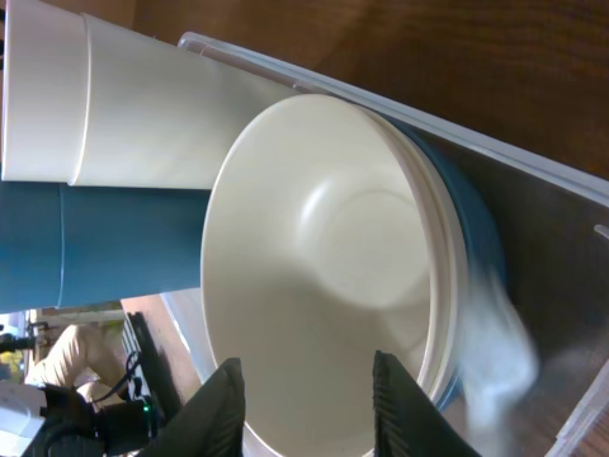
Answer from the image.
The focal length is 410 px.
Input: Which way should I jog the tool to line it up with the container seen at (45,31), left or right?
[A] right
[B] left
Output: [B] left
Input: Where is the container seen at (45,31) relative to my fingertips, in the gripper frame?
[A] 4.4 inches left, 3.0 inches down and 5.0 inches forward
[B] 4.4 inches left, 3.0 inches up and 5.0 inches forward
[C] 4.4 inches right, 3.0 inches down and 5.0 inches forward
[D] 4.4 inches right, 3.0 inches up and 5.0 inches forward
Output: [B] 4.4 inches left, 3.0 inches up and 5.0 inches forward
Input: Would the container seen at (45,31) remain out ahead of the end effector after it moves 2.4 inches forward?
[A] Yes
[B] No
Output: [A] Yes
